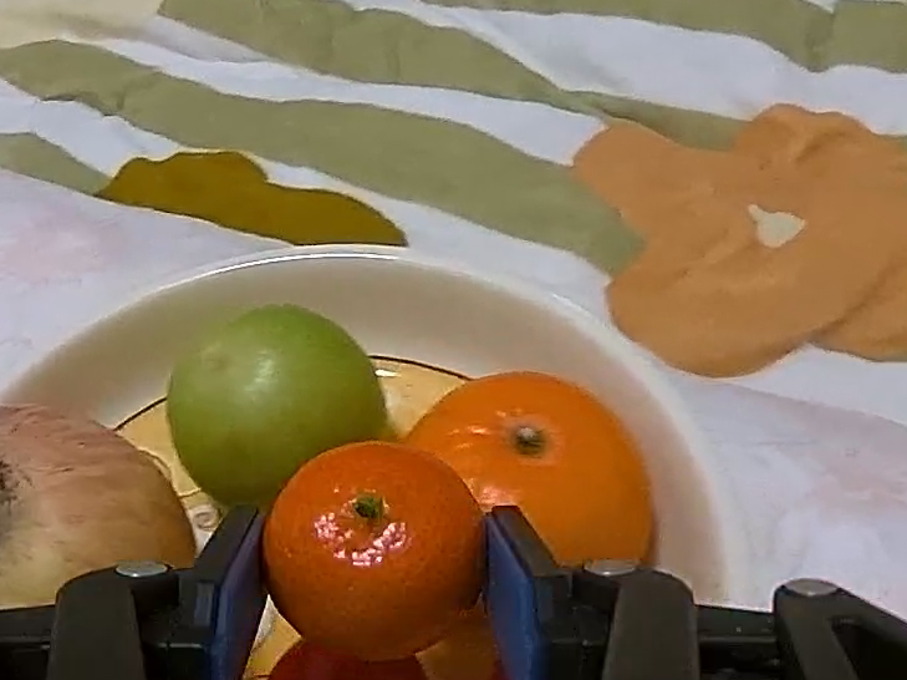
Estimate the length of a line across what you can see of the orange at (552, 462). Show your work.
Physical size ≈ 5.3 cm
Edge pixels: (461, 386), (650, 545)
Size in the image = √((650 − 461)² + (545 − 386)²) = 247 px
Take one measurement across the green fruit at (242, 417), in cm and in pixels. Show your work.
Physical size ≈ 5.1 cm
Edge pixels: (179, 457), (359, 345)
Size in the image = √((359 − 179)² + (457 − 345)²) = 212 px
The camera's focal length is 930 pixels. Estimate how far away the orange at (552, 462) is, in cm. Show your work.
Distance from the camera = focal length × physical size ÷ size in the image = 930 × 5.3 ÷ 247 = 20.0 cm
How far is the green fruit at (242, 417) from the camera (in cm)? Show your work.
Distance from the camera = focal length × physical size ÷ size in the image = 930 × 5.1 ÷ 212 = 22.4 cm
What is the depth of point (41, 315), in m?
0.31
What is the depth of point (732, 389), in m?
0.27
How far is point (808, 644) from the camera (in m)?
0.08
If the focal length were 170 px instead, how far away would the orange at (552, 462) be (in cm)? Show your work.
Distance from the camera = focal length × physical size ÷ size in the image = 170 × 5.3 ÷ 247 = 3.6 cm
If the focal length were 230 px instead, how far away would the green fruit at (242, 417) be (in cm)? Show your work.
Distance from the camera = focal length × physical size ÷ size in the image = 230 × 5.1 ÷ 212 = 5.5 cm
